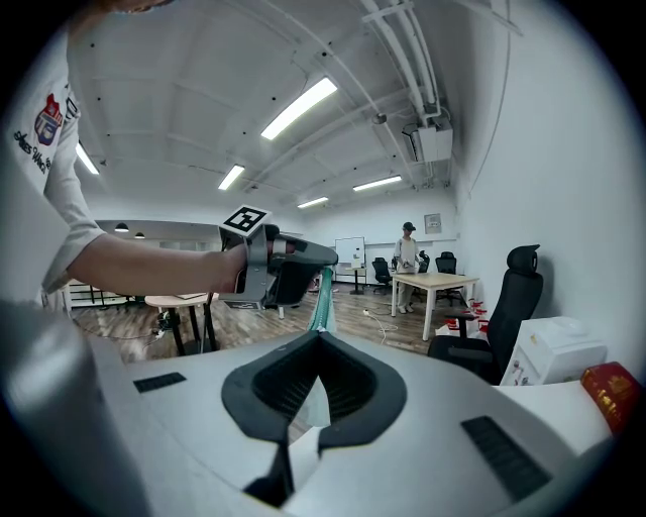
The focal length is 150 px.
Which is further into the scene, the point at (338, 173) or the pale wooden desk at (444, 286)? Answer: point at (338, 173)
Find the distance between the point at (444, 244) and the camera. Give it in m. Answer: 3.620
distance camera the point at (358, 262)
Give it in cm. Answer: 434.3
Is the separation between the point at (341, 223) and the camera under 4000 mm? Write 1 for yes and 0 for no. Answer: 0
